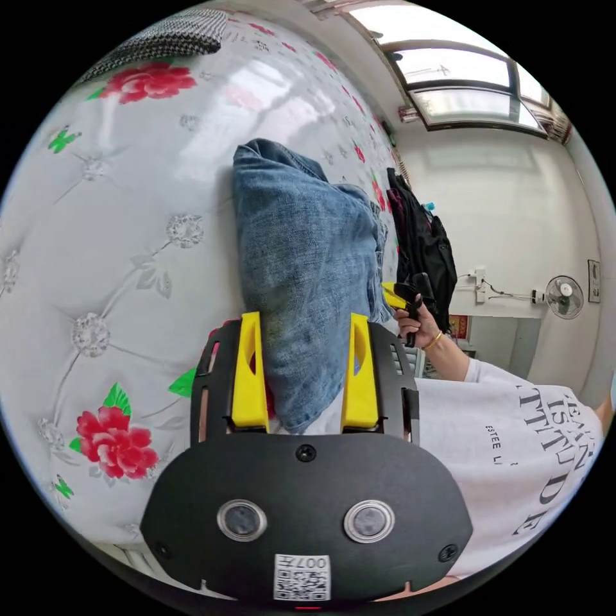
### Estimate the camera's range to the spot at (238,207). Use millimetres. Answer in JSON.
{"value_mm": 122}

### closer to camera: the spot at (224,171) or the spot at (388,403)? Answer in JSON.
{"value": "spot at (388,403)"}

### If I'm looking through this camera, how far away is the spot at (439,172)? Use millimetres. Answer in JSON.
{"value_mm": 1416}

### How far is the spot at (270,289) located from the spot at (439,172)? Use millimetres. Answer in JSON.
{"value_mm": 2607}

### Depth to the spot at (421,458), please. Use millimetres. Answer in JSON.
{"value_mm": 42}

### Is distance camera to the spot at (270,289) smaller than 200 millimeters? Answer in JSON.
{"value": true}

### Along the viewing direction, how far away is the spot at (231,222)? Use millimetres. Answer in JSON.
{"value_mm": 126}

